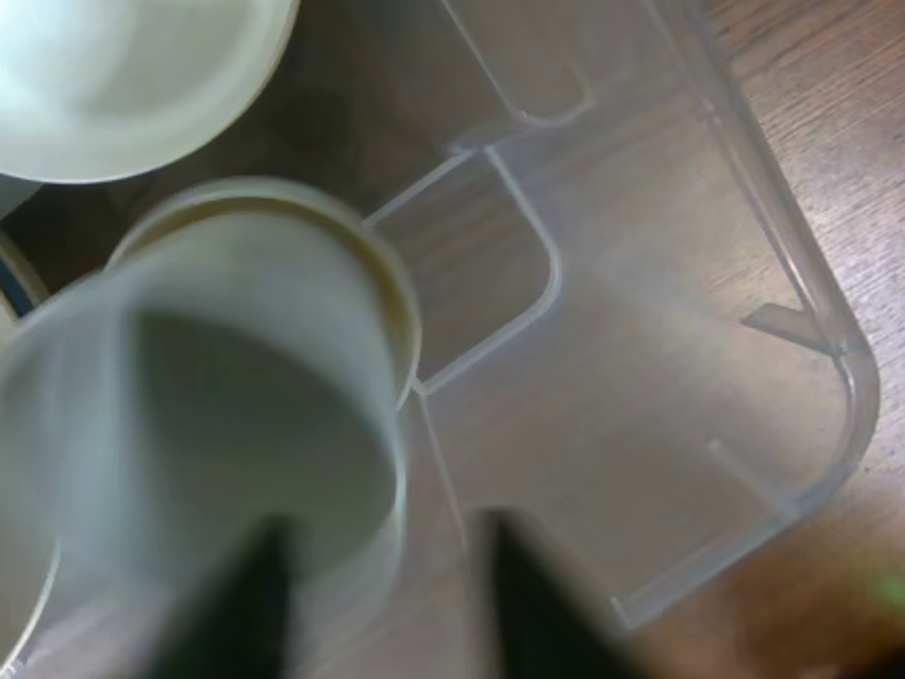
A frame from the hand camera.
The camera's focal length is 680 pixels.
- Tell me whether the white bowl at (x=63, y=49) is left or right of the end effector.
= left
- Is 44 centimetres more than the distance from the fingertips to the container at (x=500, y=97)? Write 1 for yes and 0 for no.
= 1
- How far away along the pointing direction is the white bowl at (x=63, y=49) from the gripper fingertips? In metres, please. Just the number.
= 0.143
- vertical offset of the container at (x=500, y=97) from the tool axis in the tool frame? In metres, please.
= 0.031 up
